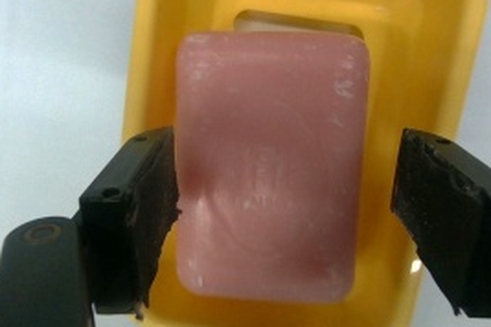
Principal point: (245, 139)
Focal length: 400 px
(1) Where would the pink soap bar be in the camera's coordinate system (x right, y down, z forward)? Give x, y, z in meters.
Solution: (0.006, -0.012, 0.089)
